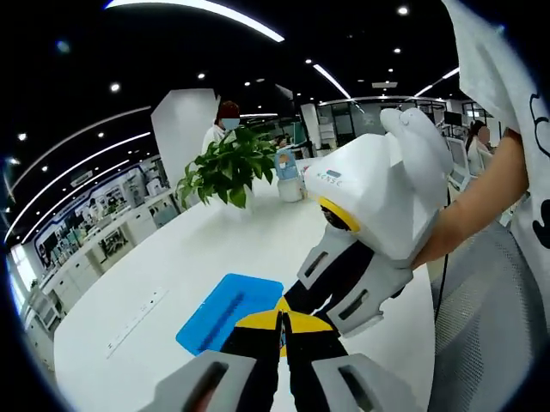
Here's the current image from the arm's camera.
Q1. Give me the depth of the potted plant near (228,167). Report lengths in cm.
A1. ~51.6 centimetres

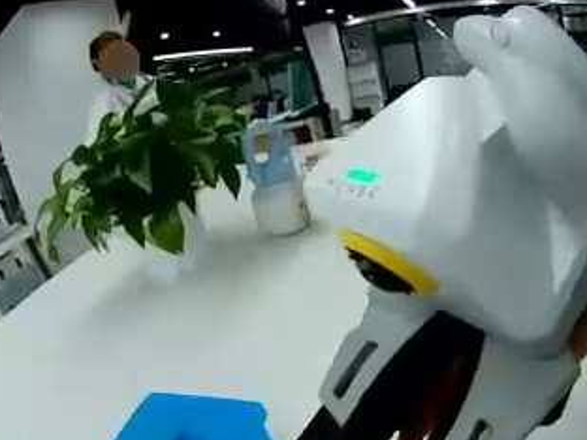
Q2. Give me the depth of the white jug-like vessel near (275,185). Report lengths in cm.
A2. ~70.1 centimetres

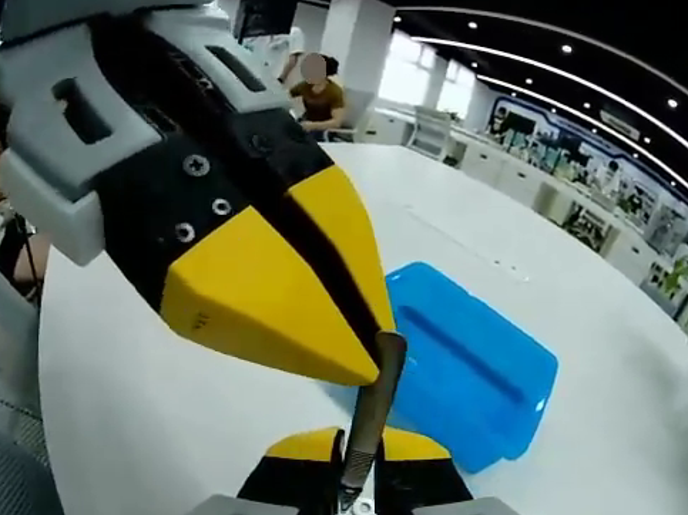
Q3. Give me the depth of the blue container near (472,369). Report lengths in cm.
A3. ~24.8 centimetres

